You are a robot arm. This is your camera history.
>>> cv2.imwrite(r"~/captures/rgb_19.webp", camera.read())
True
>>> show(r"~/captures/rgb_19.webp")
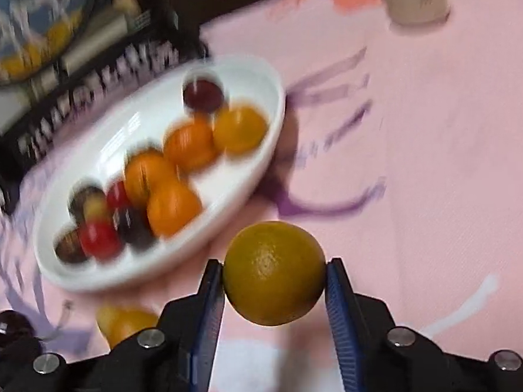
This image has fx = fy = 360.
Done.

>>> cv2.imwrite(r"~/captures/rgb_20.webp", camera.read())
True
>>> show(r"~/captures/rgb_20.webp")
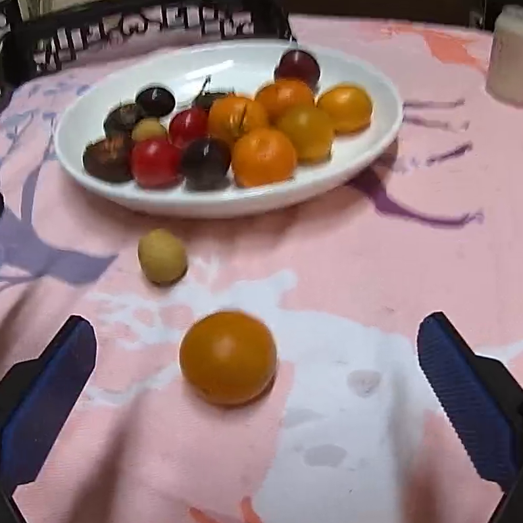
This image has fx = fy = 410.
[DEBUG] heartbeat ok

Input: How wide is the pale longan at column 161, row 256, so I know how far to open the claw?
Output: 24 mm
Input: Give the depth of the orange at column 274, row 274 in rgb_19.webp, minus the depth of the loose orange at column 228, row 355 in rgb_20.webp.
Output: -27 mm
